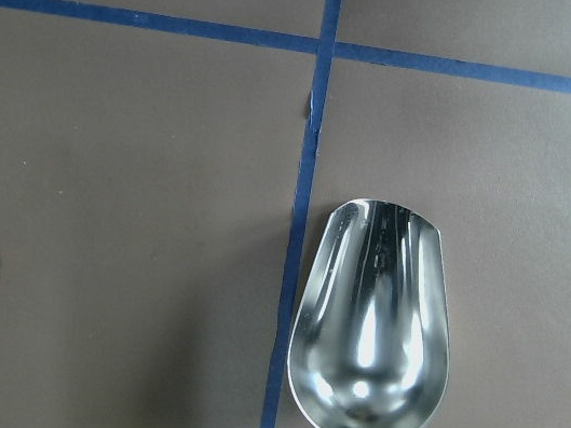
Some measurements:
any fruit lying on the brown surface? No, there's no fruit on it.
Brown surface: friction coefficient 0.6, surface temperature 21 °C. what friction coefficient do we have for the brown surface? The brown surface's friction coefficient is 0.6.
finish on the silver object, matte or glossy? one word Glossy
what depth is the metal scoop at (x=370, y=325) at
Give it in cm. Roughly 31 cm
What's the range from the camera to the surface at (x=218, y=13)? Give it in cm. Roughly 32 cm
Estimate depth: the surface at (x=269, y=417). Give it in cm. Roughly 34 cm
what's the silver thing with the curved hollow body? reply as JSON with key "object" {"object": "metal scoop"}
